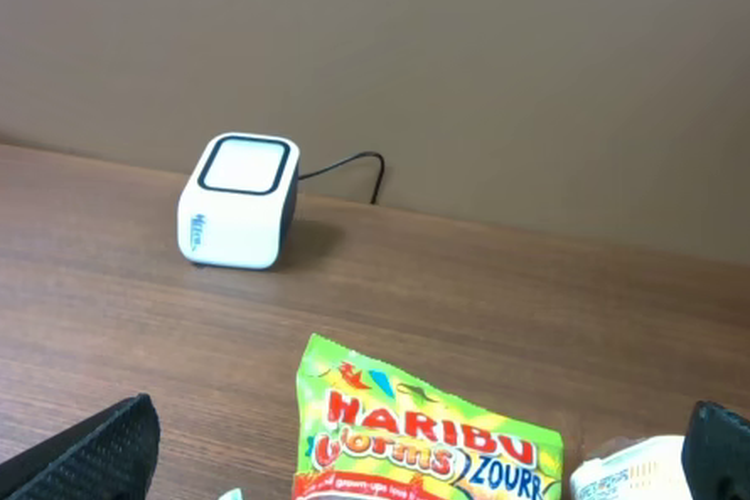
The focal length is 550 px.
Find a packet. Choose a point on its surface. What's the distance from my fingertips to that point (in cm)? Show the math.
Where the fingertips would meet: pixel (420, 426), depth ≈ 9.5 cm
Packet: pixel (417, 462), depth ≈ 24.0 cm
Forward = object depth - fingertip depth = 24.0 - 9.5 = 14.5 cm
Right of the fingertips ≈ -0.2 cm
Down from the fingertips ≈ 6.9 cm
Straight-line distance = sqrt(forward^2 + right^2 + down^2) = sqrt(14.5^2 + (-0.2)^2 + 6.9^2) = 16.1 cm
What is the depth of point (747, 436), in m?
0.078
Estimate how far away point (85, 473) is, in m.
0.074
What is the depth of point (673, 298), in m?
0.528
